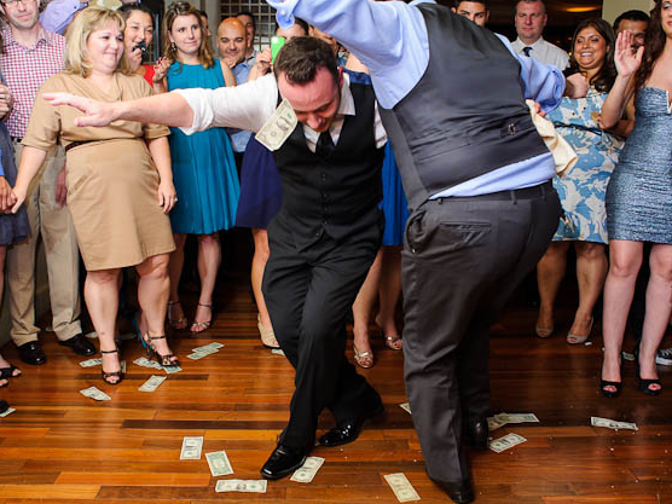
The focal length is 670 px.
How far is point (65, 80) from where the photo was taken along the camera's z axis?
2.81 meters

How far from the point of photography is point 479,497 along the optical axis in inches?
86.9

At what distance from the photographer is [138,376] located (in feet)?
10.4

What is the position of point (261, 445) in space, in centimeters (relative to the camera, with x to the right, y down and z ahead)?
(-28, 73, 253)

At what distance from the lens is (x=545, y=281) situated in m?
3.78

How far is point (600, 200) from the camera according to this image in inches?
134

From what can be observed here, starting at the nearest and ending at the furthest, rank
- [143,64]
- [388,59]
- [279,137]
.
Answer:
[388,59] < [279,137] < [143,64]

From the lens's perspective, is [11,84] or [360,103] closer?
[360,103]

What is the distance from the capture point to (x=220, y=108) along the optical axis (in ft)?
6.73

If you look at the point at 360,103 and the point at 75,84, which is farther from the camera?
the point at 75,84

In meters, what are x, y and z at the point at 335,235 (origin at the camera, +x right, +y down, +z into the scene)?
(0.00, -0.06, 2.27)

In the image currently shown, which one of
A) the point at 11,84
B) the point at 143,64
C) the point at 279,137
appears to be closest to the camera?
the point at 279,137

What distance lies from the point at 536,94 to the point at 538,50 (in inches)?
90.4

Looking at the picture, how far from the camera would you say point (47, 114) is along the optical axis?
9.14 ft

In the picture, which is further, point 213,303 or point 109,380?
point 213,303

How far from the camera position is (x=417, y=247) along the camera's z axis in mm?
1924

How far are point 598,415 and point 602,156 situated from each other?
51.9 inches

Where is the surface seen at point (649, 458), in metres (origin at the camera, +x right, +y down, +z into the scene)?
(1.14, 0.75, 2.46)

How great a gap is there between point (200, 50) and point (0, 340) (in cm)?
190

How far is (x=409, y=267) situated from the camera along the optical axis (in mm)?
1972

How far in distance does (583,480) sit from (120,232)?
2.08 metres

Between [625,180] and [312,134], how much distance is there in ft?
5.09

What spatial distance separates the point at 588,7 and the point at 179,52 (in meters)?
10.8
